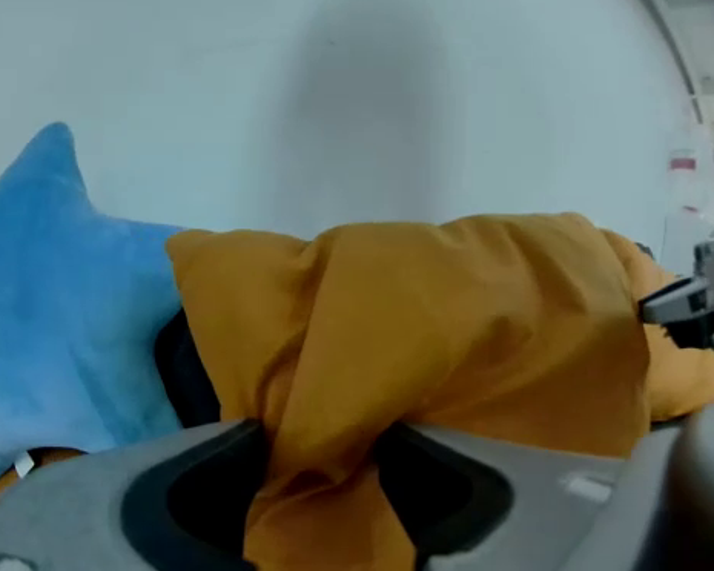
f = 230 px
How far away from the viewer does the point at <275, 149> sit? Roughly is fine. Somewhere near 24cm.
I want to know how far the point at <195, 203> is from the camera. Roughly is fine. Somewhere near 23cm.
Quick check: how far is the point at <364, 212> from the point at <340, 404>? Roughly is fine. Roughly 25cm.
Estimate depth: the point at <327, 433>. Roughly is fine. 7cm from the camera.
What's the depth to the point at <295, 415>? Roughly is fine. The point at <295, 415> sits about 8cm away.
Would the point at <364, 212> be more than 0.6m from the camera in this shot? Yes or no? no
